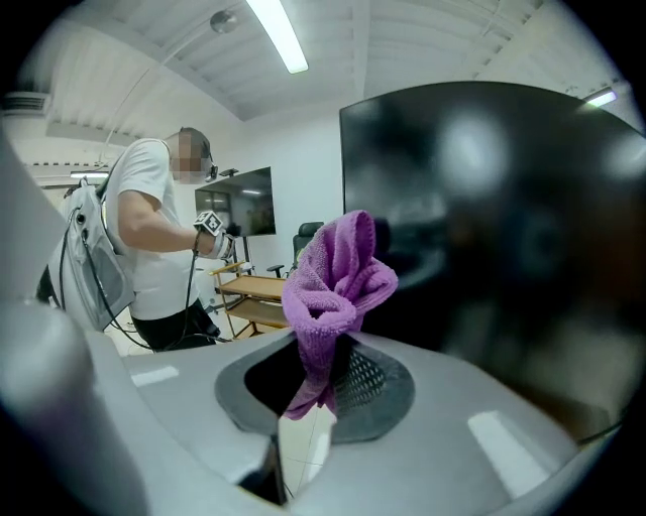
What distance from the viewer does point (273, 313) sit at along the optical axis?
1118mm

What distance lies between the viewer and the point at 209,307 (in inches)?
78.39

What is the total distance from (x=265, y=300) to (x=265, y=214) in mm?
852

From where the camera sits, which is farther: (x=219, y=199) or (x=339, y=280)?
(x=219, y=199)

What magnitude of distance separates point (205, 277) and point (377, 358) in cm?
312.9

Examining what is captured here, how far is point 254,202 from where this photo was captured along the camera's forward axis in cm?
146.3

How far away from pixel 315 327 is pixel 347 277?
0.137 ft

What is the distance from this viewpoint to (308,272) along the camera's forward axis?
0.322 ft

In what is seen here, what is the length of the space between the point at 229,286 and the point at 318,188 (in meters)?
1.336

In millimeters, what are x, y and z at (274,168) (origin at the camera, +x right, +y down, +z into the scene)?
(-586, -1054, 1655)

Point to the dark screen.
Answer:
(505, 222)

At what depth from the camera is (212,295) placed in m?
2.413

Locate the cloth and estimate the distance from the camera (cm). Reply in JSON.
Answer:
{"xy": [338, 272], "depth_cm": 10.5}

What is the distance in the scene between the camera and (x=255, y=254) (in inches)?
75.87

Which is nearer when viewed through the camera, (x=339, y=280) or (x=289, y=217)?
(x=339, y=280)

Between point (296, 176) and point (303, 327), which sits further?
point (296, 176)

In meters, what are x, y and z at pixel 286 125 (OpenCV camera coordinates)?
(-0.445, -1.605, 1.508)

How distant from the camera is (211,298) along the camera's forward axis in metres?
2.324

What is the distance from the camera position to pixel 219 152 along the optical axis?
67.04 inches
